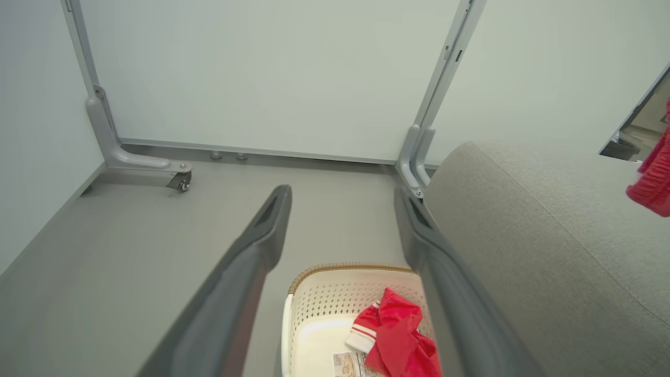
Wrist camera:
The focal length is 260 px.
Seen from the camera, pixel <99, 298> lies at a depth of 47.9 cm.
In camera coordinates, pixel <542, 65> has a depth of 85.3 cm.
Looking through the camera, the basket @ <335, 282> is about 48.4 cm away.
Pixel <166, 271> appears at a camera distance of 55.0 cm.
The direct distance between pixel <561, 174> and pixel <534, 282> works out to 24.5 cm.
